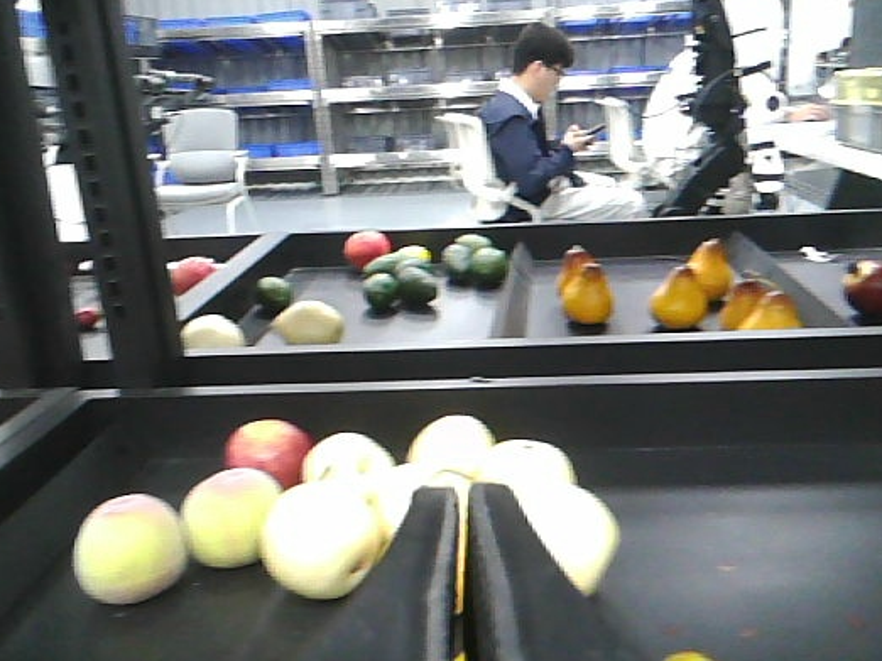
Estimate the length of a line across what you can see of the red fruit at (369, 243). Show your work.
Physical size ≈ 7.9 cm
Edges: (347, 256), (383, 235)
Size in pixels = √((383 - 347)² + (256 - 235)²) = 42 px
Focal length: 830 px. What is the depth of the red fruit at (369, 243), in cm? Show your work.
Distance from the camera = focal length · physical size / size in pixels = 830 · 7.9 / 42 = 156.1 cm
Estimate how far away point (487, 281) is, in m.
1.433
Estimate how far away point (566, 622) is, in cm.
8.1
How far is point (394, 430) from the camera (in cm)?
84.0
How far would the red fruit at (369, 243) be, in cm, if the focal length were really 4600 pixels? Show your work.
Distance from the camera = focal length · physical size / size in pixels = 4600 · 7.9 / 42 = 865.2 cm
